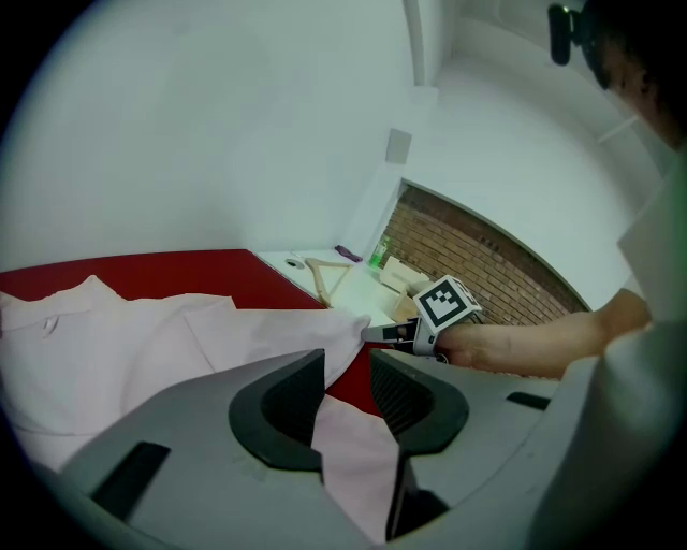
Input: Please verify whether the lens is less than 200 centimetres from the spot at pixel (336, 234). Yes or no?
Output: yes
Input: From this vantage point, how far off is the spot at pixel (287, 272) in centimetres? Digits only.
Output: 43.5
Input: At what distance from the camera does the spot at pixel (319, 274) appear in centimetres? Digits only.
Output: 50.9
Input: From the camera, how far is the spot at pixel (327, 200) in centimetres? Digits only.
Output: 70.8
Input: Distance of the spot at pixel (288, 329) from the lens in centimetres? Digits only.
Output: 24.3
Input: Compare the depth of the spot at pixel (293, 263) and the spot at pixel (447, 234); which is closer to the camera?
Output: spot at pixel (293, 263)
